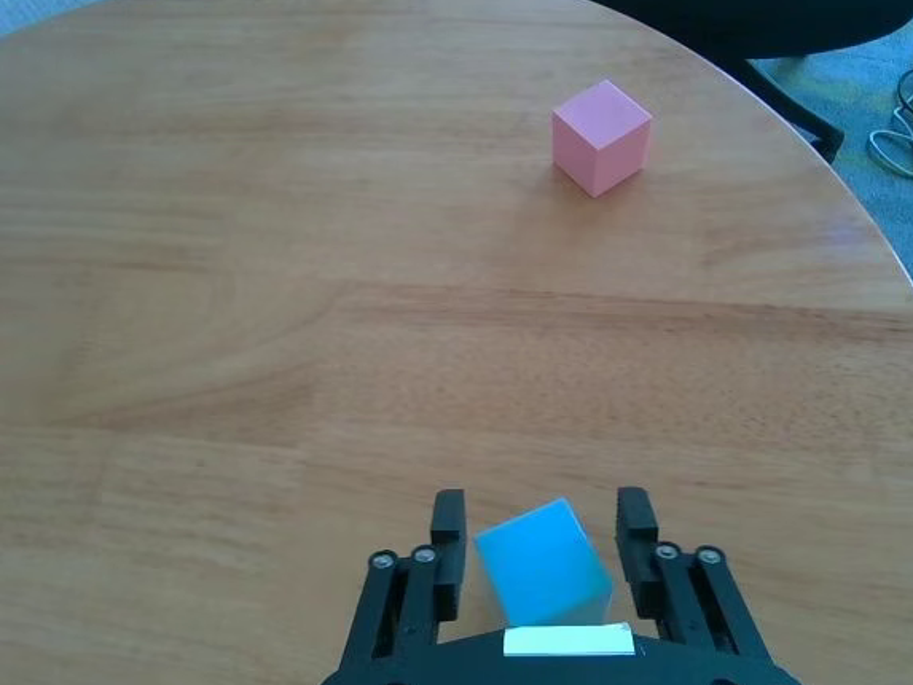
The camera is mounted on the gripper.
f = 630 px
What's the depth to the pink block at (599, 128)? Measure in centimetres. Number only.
25.7

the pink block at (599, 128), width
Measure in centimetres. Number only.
4.1

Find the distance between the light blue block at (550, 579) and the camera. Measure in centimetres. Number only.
15.9

